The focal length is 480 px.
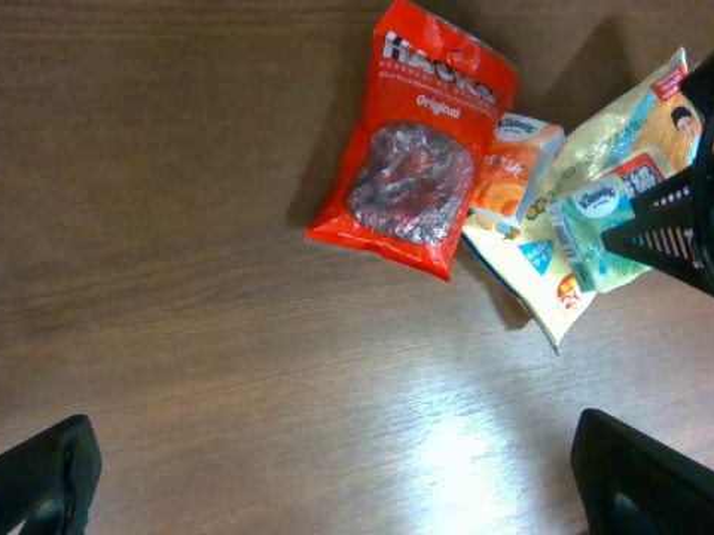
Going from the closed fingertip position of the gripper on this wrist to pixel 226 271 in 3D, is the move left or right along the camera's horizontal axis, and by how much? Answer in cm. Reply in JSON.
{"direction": "left", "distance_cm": 8.4}

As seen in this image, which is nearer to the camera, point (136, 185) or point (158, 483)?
point (136, 185)

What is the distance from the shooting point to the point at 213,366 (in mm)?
332

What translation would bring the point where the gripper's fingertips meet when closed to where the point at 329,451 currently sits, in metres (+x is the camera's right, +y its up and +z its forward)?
(-0.017, -0.109, 0.278)

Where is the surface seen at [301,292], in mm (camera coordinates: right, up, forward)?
(-40, -17, 345)

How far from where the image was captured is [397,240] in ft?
1.088

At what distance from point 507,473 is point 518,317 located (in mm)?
146

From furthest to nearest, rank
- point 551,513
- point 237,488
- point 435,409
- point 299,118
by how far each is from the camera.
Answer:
point 551,513, point 435,409, point 237,488, point 299,118

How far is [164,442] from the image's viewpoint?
32.9 centimetres

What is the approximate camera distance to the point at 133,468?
0.324 metres

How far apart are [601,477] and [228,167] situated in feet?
0.924

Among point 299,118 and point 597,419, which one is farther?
point 299,118

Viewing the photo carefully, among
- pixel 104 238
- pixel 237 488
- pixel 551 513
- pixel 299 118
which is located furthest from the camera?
pixel 551 513

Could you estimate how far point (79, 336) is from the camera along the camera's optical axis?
30.0cm

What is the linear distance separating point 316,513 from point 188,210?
25.3cm

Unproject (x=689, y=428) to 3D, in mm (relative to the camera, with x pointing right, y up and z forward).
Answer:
(347, -169, 513)

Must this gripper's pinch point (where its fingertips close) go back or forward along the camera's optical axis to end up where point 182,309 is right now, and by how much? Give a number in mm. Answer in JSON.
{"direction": "forward", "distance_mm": 224}

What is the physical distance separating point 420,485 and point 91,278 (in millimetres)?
304

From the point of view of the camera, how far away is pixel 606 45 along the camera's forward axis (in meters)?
0.400

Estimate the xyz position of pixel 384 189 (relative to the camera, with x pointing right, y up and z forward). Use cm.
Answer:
(1.7, 5.1, 31.8)

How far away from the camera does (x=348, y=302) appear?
359mm

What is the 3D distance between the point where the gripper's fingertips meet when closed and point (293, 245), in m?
0.251

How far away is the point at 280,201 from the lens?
0.330 m

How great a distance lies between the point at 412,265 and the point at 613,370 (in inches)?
9.96

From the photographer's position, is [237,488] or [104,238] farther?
[237,488]

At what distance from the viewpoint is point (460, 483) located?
42.2 cm

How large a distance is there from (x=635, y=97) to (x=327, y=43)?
0.761 ft
